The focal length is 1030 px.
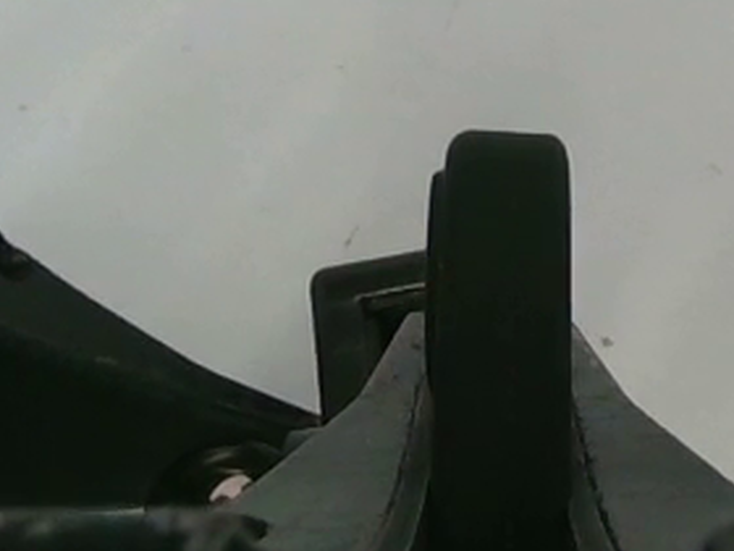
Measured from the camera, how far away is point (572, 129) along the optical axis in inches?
16.30

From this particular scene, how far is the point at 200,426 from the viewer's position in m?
0.177

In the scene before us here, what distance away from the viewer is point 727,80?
16.39 inches

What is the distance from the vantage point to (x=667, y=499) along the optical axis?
0.081m

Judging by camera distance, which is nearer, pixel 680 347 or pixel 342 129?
pixel 680 347

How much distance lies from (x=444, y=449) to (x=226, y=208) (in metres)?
0.326

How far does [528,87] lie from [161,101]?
0.154m

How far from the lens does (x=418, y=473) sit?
0.093 metres

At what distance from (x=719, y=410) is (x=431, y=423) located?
0.283 meters

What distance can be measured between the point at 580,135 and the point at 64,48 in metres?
0.225

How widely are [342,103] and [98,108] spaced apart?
10.2cm

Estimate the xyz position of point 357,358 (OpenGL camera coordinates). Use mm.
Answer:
(-1, -14, -184)

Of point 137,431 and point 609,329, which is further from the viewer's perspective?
point 609,329

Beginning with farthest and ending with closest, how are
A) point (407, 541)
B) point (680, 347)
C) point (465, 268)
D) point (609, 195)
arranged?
point (609, 195) → point (680, 347) → point (465, 268) → point (407, 541)

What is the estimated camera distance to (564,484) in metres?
0.095

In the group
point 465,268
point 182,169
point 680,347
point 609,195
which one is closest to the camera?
point 465,268

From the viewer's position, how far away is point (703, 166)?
0.400 meters

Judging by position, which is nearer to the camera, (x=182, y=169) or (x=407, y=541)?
(x=407, y=541)

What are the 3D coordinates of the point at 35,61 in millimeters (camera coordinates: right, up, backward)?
(-140, 92, -457)

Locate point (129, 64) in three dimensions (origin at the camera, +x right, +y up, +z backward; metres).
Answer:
(-0.100, 0.091, -0.451)

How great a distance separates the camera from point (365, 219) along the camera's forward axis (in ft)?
1.335

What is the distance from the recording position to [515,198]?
10.7cm
